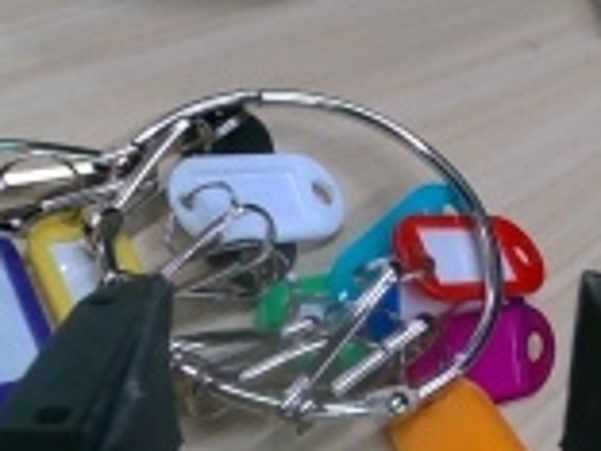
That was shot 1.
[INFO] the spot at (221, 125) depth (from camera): 19.3 cm
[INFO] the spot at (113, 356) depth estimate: 8.0 cm
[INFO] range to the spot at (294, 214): 19.0 cm
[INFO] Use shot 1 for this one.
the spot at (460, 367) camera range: 17.4 cm
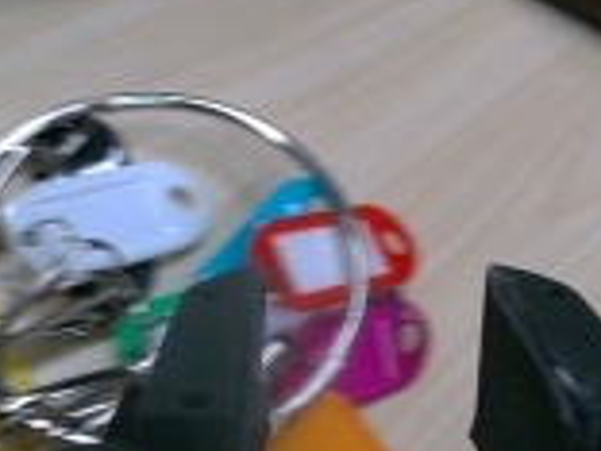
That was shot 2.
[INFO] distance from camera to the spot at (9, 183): 17.6 cm
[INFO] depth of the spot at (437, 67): 25.4 cm
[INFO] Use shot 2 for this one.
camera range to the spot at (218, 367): 8.1 cm
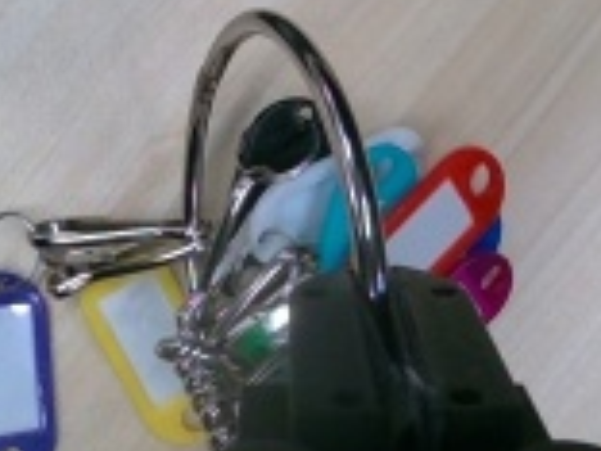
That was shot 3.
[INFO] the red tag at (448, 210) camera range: 18.9 cm
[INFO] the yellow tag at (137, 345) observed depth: 19.0 cm
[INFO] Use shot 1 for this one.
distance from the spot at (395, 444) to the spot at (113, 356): 10.4 cm
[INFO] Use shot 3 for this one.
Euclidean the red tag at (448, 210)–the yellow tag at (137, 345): 7.7 cm
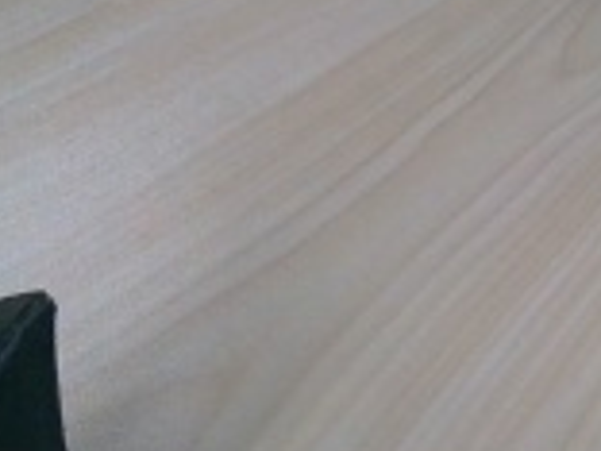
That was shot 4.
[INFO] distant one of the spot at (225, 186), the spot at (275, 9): the spot at (275, 9)
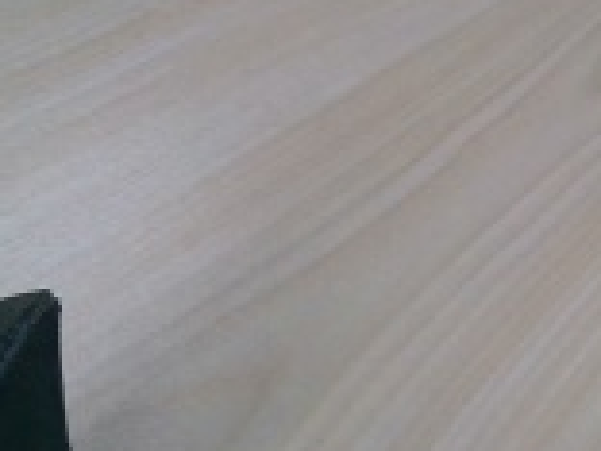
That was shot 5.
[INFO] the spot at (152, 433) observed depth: 14.0 cm
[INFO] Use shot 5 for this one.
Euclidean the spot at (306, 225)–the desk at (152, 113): 3.9 cm
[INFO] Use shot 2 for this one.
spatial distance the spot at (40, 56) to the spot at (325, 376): 10.3 cm
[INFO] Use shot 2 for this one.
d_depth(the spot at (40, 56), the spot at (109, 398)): 3.9 cm
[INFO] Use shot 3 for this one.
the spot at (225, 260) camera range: 17.8 cm
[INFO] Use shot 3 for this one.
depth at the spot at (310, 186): 17.6 cm
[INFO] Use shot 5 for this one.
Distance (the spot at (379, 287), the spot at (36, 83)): 8.0 cm
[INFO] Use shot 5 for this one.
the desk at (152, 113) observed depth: 17.2 cm
